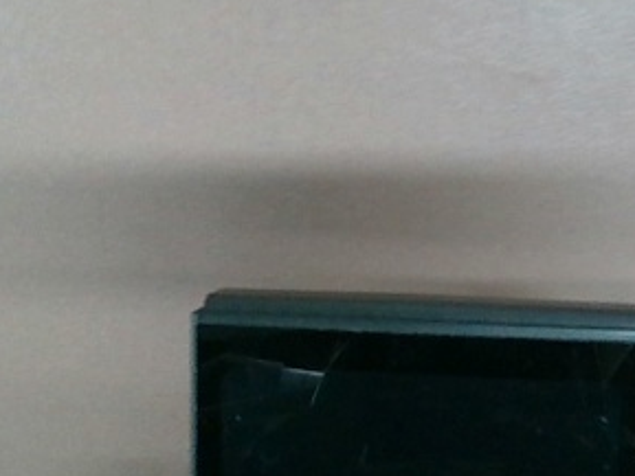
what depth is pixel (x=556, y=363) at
Looks like 13.4 cm.

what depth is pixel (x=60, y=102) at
Looks like 21.2 cm.

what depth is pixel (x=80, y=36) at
Looks like 20.8 cm.

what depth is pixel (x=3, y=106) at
Looks like 21.5 cm.

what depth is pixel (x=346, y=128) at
Looks like 19.8 cm.

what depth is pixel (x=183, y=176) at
Looks like 20.8 cm.

